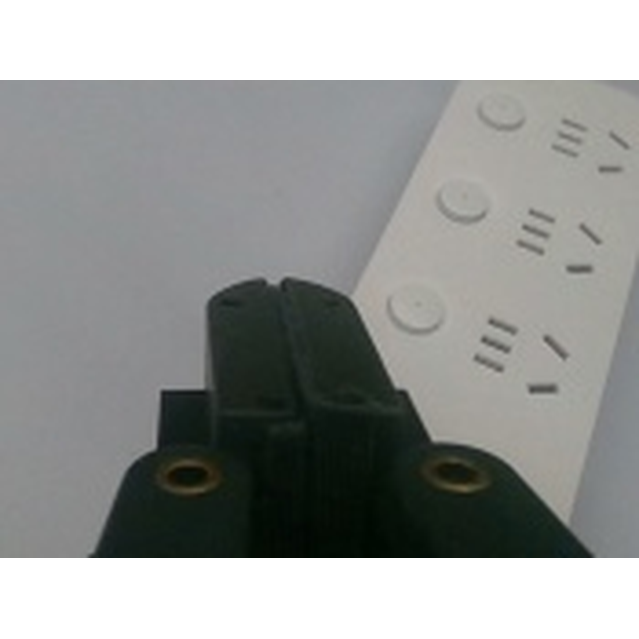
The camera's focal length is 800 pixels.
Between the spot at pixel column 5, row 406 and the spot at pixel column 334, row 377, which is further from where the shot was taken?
The spot at pixel column 5, row 406, it's more distant.
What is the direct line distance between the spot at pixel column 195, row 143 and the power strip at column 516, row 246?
It comes to 11.3 centimeters.
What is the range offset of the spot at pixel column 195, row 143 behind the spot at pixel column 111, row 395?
Looks like 5.4 centimeters.
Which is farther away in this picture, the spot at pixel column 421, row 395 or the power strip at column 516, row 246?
The power strip at column 516, row 246 is farther.
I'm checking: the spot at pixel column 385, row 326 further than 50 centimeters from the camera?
No
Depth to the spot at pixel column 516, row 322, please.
I'd estimate 21.7 centimeters.
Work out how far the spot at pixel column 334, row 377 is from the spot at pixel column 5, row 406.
Straight line: 15.6 centimeters.
